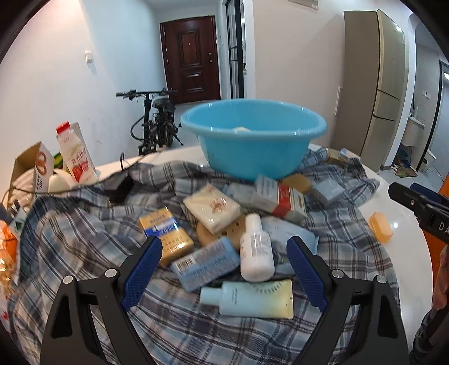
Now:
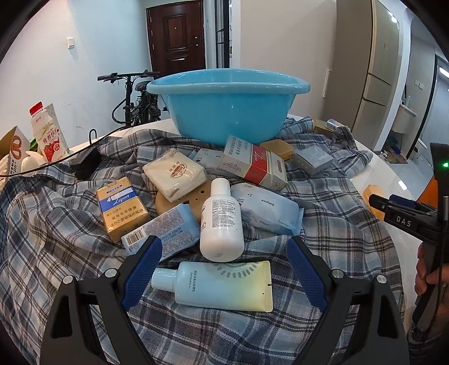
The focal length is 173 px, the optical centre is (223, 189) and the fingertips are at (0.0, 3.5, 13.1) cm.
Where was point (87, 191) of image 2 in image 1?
[126, 218]
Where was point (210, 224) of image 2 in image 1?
[250, 254]
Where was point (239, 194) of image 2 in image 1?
[268, 227]
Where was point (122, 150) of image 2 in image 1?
[157, 179]
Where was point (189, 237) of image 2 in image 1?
[231, 263]
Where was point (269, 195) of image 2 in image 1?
[291, 227]
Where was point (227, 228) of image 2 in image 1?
[262, 257]
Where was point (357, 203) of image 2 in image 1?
[362, 230]
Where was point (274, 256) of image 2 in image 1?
[295, 276]
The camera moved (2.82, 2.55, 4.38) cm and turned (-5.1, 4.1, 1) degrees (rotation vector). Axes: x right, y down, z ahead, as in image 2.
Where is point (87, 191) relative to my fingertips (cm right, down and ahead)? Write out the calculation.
In image 1: (126, 218)
Lens distortion: too large to triangulate
Depth by eye ≈ 20.6 cm
Right of the camera ≈ -21.3 cm
Down from the camera ≈ 0.4 cm
From the fingertips = (right, down, depth) - fingertips = (-21.3, 0.4, 20.6) - (0.0, 3.5, 13.1) = (-21.3, -3.1, 7.5) cm
Would closing now pinch that exact spot? no
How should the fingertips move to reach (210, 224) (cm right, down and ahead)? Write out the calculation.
In image 1: (250, 254)
Lens distortion: small
With the camera's turn undone = (250, 254) rotated by (5.1, -4.1, -1) degrees = (238, 236)
Parallax in x = 238 - 210 = 28 px
Pixels from centre = 238 - 223 = 15 px
Depth = (focal length * move right - pixels from centre * move ahead) / parallax = (173 * 2.82 - 15 * 4.38) / 28 = (487.86 - 65.7) / 28 = 422.16 / 28 = 15.1 cm
Right of the camera = (x - centre x) * depth / focal length = (210 - 223) * 15.1 / 173 = -1.1 cm
Down from the camera = (y - centre y) * depth / focal length = (224 - 189) * 15.1 / 173 = 3.1 cm
From the fingertips = (right, down, depth) - fingertips = (-1.1, 3.1, 15.1) - (0.0, 3.5, 13.1) = (-1.1, -0.4, 2.0) cm
Would closing now pinch that exact spot? no
